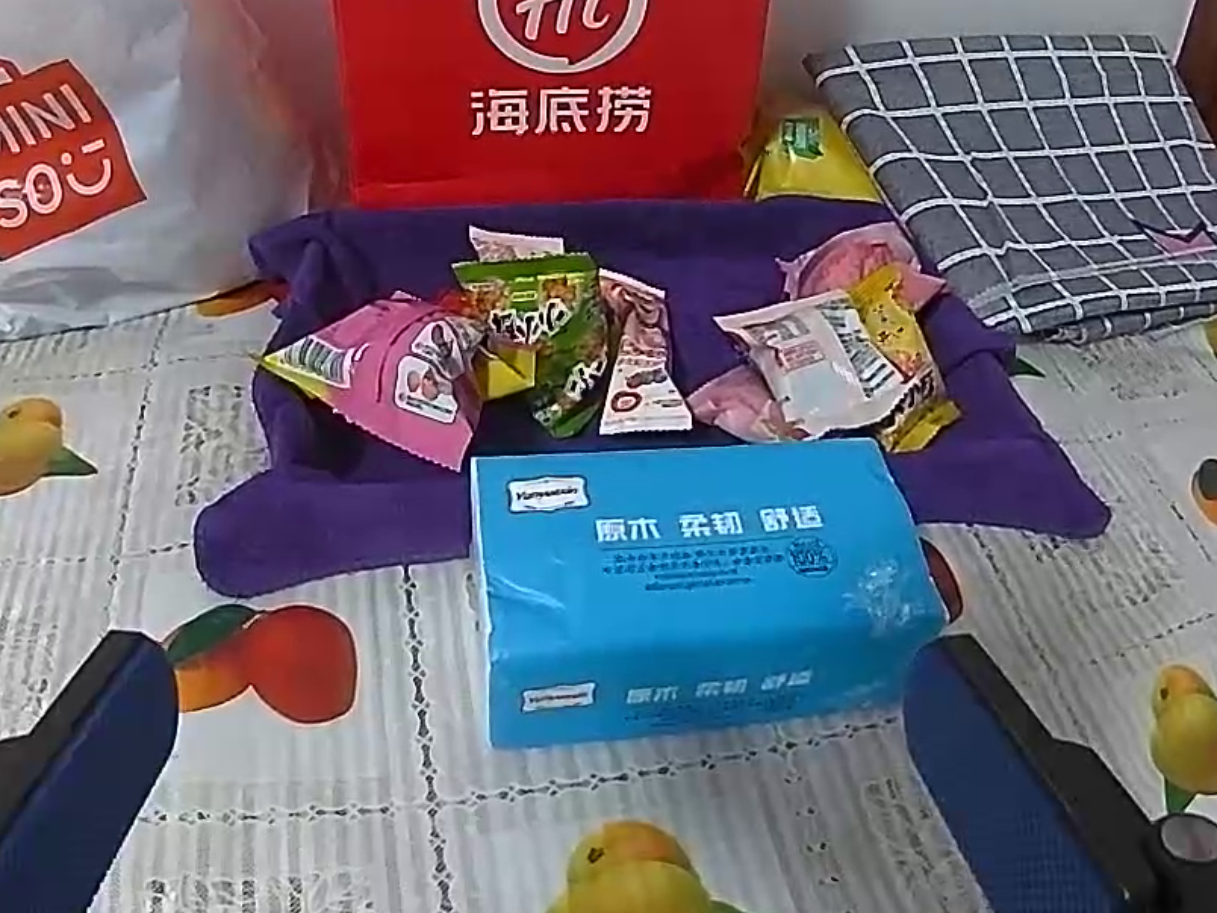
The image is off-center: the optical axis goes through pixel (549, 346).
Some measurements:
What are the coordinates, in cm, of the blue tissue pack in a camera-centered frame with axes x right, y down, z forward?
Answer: [4.1, 6.3, 28.5]
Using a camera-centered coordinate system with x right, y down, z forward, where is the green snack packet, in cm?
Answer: [0.2, -3.3, 40.0]
